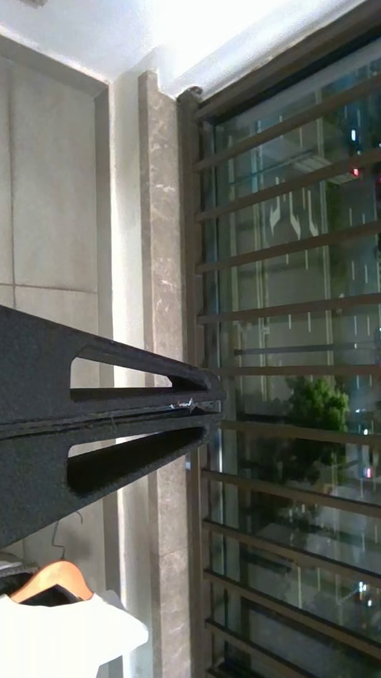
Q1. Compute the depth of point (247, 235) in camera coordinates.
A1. 1.069 metres

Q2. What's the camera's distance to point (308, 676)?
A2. 0.897 metres

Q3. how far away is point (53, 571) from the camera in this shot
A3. 0.825 metres

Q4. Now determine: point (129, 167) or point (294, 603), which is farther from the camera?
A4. point (129, 167)

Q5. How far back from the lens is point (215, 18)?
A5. 1.006 metres

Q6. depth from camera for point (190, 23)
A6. 1.060 metres

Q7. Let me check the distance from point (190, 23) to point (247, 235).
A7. 0.485 metres

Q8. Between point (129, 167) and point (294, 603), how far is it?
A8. 1.111 metres

